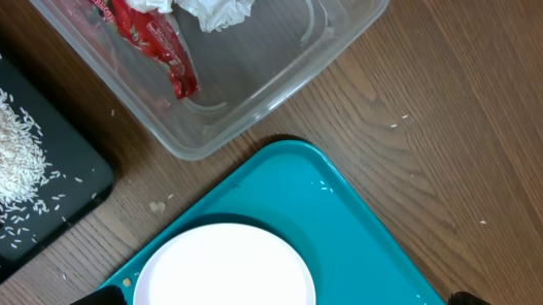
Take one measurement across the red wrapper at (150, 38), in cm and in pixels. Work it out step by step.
Actual span ~ 3.2 cm
Edges: (140, 49), (168, 22)
Apparent span = sqrt((168 - 140)**2 + (49 - 22)**2) = 39 px
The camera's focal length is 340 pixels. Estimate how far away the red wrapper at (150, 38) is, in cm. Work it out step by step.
Distance from the camera = focal length * actual span / apparent span = 340 * 3.2 / 39 = 27.9 cm
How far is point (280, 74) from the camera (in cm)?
31.7
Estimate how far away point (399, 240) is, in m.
0.381
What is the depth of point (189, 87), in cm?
28.2
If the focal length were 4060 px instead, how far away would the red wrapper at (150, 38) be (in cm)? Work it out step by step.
Distance from the camera = focal length * actual span / apparent span = 4060 * 3.2 / 39 = 333.1 cm
